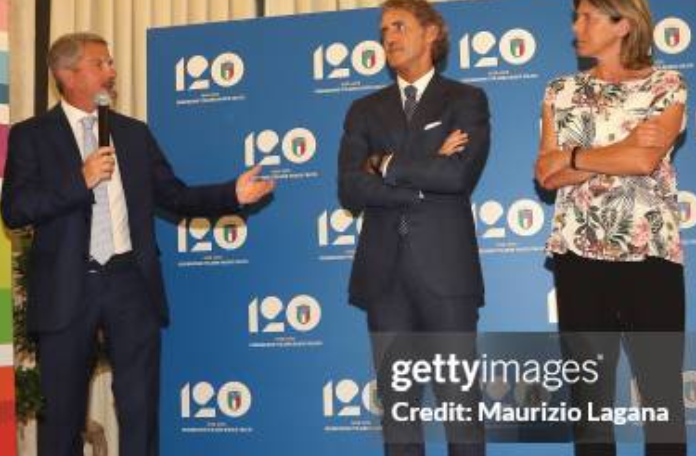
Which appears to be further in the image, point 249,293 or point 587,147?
point 249,293

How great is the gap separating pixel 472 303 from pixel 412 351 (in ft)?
0.86

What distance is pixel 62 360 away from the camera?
329cm

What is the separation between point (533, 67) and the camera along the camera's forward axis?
4401 millimetres

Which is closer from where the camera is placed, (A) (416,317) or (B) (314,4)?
(A) (416,317)

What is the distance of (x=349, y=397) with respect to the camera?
436 cm

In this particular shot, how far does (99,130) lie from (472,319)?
1384 mm

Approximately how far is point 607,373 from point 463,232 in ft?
2.15

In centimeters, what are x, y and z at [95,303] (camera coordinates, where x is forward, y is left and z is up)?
(331, 86, -26)

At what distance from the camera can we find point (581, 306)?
10.1 ft

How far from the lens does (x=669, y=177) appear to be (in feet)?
10.4

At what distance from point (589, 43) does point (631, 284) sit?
0.77m

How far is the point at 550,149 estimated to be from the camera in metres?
3.25

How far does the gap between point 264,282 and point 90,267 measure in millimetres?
1267

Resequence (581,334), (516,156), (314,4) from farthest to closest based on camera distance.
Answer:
(314,4), (516,156), (581,334)

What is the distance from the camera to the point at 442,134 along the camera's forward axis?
11.2ft

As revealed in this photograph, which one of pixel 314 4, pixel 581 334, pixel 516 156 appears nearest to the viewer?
pixel 581 334

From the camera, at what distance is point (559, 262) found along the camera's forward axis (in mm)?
3174

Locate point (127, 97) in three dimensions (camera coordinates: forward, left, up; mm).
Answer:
(5882, 1322, 785)

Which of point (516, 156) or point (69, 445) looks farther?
point (516, 156)

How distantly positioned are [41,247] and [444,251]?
4.49ft

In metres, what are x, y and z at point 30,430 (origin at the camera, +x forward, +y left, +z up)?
(5.70, 1.88, -1.20)

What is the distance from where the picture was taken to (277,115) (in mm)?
4546
